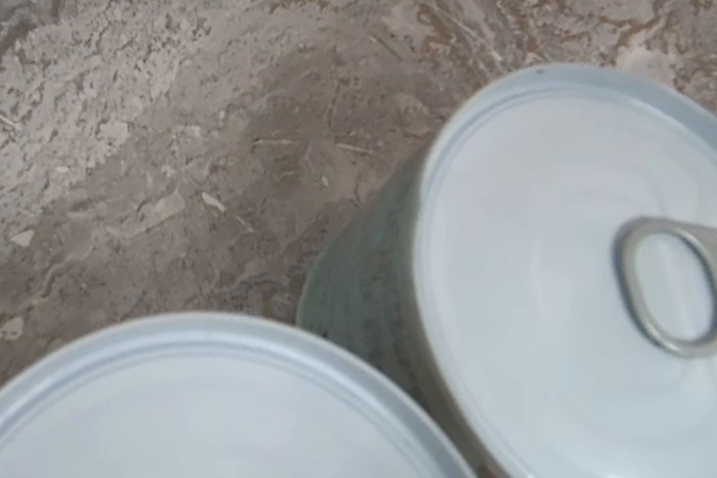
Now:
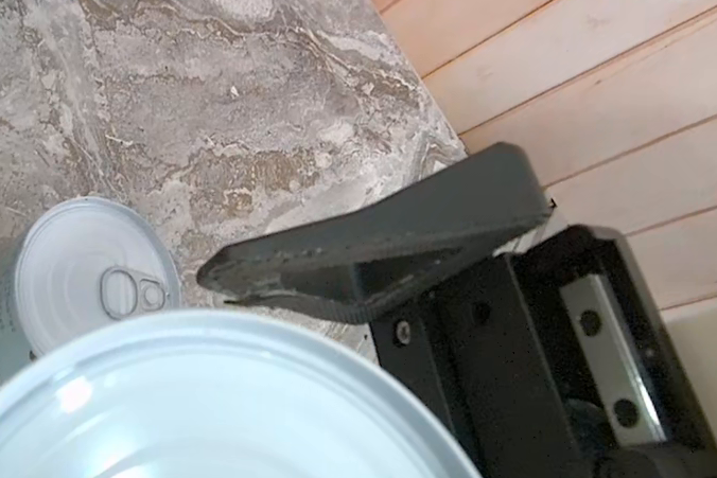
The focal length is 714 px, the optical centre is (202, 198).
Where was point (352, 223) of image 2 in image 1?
moved
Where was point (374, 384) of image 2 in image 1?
moved
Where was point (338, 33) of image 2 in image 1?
out of view
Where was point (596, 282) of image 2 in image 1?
out of view
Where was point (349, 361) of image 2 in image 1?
moved
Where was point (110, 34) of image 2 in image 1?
out of view
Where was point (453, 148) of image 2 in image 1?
out of view
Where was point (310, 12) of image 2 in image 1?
out of view
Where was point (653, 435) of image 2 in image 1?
out of view
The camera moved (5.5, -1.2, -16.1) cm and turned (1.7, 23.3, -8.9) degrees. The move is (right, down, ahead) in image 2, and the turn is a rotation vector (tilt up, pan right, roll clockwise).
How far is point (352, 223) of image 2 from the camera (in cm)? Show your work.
In image 1: it moved, so can't triangulate
Depth by eye ≈ 15.6 cm
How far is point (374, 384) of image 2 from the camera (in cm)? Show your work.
In image 1: it moved, so can't triangulate
Depth by eye ≈ 8.8 cm
